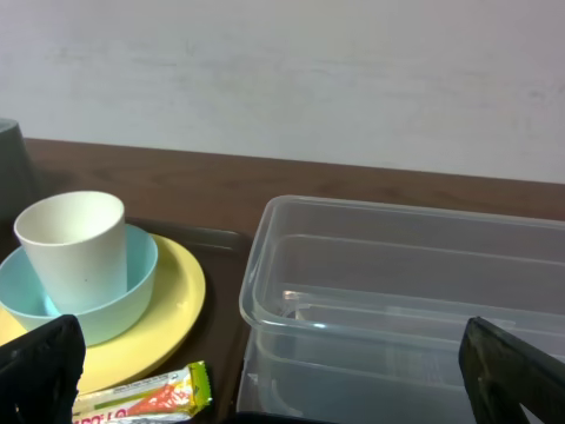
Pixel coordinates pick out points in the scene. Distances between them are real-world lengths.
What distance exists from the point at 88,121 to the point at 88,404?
1.684ft

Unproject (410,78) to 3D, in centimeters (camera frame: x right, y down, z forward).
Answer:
(17.6, -18.5, 53.3)

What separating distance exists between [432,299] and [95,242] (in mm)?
278

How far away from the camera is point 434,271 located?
318 millimetres

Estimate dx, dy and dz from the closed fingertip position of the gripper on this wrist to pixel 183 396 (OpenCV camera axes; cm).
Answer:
(-5.9, 8.2, 14.4)

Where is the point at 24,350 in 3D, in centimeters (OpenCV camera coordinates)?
(-5.2, 2.8, 7.4)

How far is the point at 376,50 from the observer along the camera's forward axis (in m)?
0.52

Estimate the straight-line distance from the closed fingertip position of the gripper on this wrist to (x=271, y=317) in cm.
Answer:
10.0

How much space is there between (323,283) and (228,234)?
0.12 m

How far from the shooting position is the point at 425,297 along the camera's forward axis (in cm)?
33.9

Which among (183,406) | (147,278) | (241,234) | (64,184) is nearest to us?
(183,406)

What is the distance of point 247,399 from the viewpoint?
24.7cm

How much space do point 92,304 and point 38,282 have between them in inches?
2.19

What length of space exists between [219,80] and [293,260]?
0.35 metres

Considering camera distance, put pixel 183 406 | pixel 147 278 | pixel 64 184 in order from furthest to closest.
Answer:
pixel 64 184, pixel 147 278, pixel 183 406

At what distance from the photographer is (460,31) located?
1.635 feet

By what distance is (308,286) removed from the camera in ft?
1.13

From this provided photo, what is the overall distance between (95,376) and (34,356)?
0.22 metres

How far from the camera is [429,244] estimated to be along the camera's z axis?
0.30 meters

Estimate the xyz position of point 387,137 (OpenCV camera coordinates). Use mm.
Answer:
(157, -112, 577)

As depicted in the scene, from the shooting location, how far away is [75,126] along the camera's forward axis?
2.062 ft

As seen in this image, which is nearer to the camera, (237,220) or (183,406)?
(183,406)

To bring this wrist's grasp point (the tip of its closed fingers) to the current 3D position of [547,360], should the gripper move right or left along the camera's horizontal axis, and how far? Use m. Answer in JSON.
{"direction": "right", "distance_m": 0.053}

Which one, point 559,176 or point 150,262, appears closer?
point 150,262

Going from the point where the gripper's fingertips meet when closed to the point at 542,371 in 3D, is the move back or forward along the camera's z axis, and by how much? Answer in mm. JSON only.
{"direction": "back", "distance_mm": 25}

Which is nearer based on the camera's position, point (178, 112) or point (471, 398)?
point (471, 398)

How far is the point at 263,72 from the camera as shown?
1.809 feet
